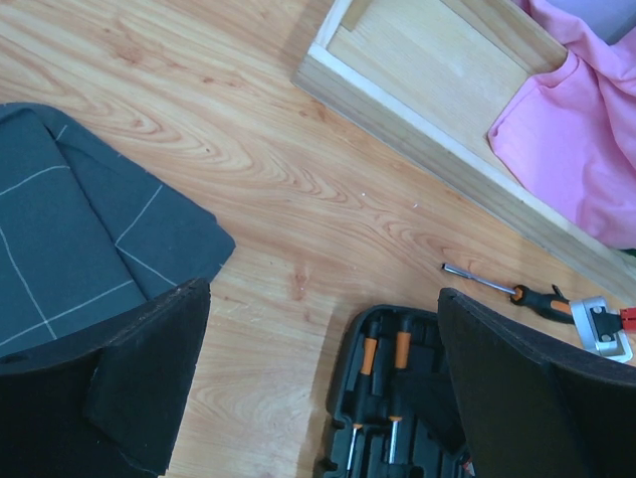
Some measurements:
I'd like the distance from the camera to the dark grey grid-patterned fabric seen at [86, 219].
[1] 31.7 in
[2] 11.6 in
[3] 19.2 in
2
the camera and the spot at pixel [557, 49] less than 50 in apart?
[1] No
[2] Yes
2
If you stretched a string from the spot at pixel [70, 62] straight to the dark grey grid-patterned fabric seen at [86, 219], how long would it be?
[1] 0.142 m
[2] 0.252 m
1
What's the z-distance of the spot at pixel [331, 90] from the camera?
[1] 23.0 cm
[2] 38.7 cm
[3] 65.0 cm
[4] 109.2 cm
2
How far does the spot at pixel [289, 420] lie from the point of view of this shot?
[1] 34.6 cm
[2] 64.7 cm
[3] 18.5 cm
1
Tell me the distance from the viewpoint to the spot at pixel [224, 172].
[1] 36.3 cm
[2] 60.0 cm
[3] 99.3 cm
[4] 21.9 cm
1
